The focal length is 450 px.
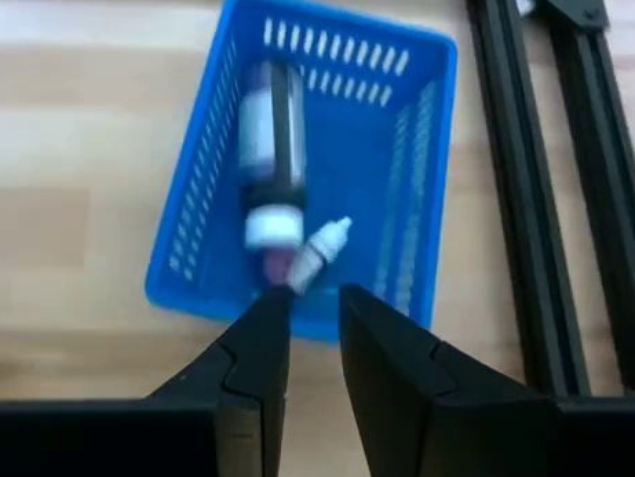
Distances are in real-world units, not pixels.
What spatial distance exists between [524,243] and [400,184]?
74 mm

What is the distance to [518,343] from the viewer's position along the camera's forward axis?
0.834 ft

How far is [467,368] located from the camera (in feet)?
0.223

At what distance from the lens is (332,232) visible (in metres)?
0.235

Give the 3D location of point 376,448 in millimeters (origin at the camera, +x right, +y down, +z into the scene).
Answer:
(11, 39, 83)

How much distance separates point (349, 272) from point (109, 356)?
0.131 meters

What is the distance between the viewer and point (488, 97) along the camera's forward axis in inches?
11.24

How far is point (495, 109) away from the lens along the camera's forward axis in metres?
0.282

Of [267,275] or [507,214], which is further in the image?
[507,214]

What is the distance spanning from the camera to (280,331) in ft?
0.261

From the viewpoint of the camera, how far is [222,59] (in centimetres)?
20.4

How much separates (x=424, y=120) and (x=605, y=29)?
155mm

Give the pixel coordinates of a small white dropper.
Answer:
(320, 247)

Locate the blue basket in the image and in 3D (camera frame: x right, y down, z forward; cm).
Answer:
(303, 167), at (-0.7, -3.5, 22.3)

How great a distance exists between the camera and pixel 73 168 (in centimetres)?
23.5

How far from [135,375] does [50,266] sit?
72 millimetres

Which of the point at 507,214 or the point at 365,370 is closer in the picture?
the point at 365,370

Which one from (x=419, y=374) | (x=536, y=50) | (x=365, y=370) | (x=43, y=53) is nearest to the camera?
(x=419, y=374)

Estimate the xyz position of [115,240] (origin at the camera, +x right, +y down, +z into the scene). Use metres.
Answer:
(-0.108, 0.001, 0.230)

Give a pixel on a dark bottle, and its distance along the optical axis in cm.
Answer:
[273, 139], 21.9 cm
